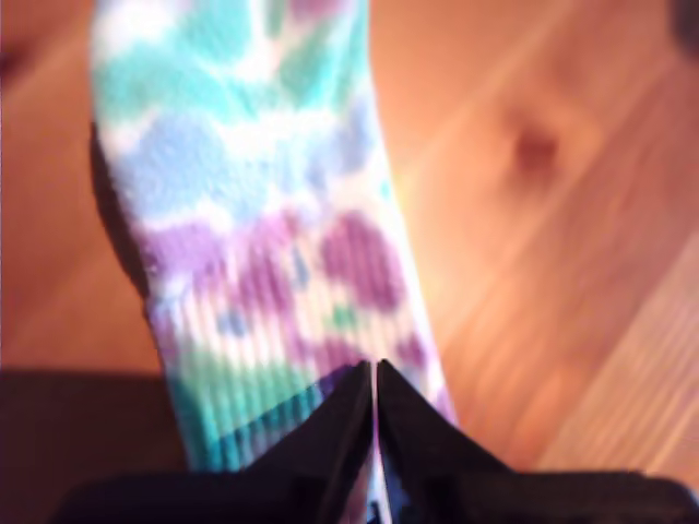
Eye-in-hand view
Give the depth of the point at [288, 92] relative to the camera. (in mm) Format: JSON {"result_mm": 141}
I want to know how far the table at [567, 272] is from the camera. (in mm) Format: JSON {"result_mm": 170}
Find the distance between the sock at [263, 195] and the camera. (in mm) Format: JSON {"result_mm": 134}
What's the range from the camera to the point at [524, 104]? (in mm) Format: JSON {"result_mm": 170}
which is nearer, the dark knot at [535, 146] or the point at [46, 300]
Format: JSON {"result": "point at [46, 300]"}
How big is the depth gap between the point at [611, 252] and the point at [449, 469]? (in mm) Format: JSON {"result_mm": 96}
How far does the sock at [263, 195] sit from the dark knot at [535, 146]? (in mm) Format: JSON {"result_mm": 96}
